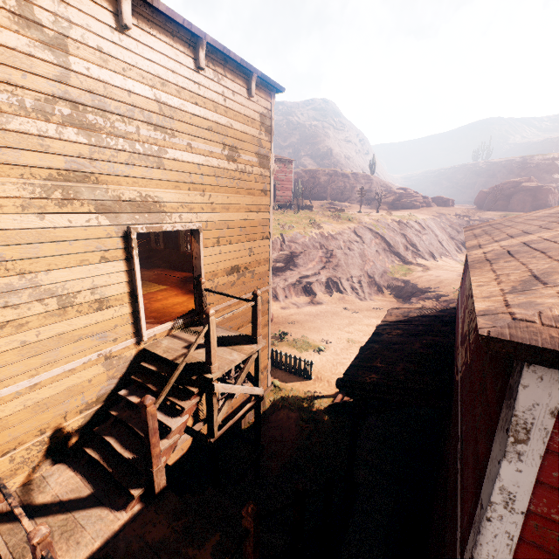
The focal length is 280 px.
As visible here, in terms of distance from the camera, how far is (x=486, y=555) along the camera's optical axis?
1755 mm

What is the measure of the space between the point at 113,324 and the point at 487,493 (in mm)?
5709

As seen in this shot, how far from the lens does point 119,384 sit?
219 inches

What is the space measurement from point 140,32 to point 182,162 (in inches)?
85.5

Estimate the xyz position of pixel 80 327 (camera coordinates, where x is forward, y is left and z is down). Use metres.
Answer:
(4.81, 3.42, 0.82)

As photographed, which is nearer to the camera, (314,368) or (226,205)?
(226,205)

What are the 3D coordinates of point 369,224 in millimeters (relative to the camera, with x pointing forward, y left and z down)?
(31750, -10170, -6201)

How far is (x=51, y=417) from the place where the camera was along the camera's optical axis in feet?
15.2

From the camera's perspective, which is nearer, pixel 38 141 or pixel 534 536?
pixel 534 536

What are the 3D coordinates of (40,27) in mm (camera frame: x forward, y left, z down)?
(3828, 3272, -3451)

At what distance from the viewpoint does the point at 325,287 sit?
25.0 meters

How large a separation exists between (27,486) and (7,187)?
455 centimetres

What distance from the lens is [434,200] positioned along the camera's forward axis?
167 ft

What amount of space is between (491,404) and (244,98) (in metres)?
8.15

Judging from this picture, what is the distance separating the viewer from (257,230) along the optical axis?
8656 millimetres

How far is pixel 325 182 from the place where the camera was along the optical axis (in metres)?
56.4

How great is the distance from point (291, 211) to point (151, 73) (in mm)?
29944

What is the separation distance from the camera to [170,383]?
424cm

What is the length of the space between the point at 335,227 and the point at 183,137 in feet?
83.6

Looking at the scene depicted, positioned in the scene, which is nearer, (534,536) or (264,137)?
(534,536)

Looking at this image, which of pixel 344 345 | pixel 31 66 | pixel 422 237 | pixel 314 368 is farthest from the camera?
pixel 422 237

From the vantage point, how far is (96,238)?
482 cm

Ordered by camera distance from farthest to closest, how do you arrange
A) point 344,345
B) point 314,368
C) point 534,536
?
point 344,345, point 314,368, point 534,536
